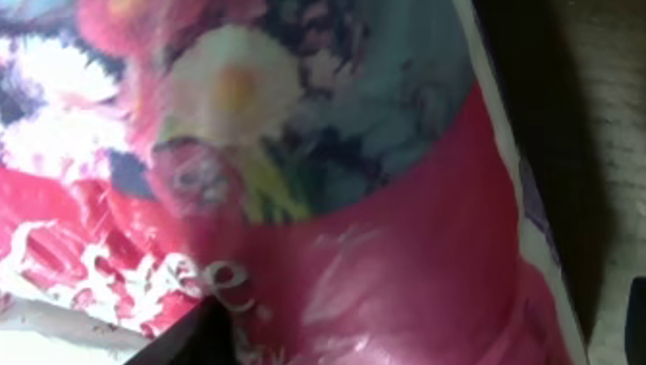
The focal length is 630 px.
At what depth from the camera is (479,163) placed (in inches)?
3.17

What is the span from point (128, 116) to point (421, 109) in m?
0.04

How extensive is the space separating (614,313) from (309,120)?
3.50 inches

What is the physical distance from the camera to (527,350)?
8.5cm

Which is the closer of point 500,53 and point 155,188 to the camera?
point 155,188

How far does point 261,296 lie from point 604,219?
7.3 cm

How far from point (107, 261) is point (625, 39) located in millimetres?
90

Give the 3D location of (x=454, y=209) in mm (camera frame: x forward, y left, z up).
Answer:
(80, -17, -3)

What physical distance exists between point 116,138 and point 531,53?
0.07m

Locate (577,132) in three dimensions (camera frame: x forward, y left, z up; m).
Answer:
(0.113, -0.048, 0.009)

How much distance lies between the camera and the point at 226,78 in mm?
74

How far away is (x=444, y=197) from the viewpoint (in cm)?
7.9

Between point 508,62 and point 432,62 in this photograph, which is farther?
point 508,62

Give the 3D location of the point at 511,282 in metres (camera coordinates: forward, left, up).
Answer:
(0.085, -0.026, -0.014)

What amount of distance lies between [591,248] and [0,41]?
0.11 m

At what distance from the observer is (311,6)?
7.3 cm

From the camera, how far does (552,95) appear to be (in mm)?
111

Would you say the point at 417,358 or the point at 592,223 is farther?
the point at 592,223

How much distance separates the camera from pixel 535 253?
89 mm

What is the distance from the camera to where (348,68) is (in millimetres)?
75

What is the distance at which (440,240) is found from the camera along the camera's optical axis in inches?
3.14
